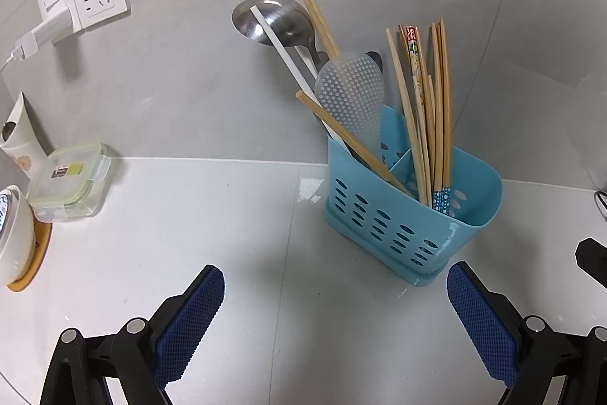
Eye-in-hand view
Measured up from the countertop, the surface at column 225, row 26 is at 20.3 cm.
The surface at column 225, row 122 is 7.2 cm above the countertop.
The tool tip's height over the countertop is 16.7 cm.
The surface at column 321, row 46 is 20.2 cm above the countertop.
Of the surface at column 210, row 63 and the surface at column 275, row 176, the surface at column 210, row 63 is higher.
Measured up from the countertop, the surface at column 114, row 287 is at 0.0 cm.
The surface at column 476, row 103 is 13.2 cm above the countertop.
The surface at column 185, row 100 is 11.0 cm above the countertop.
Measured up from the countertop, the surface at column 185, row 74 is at 14.8 cm.
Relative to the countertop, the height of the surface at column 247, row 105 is 9.9 cm.
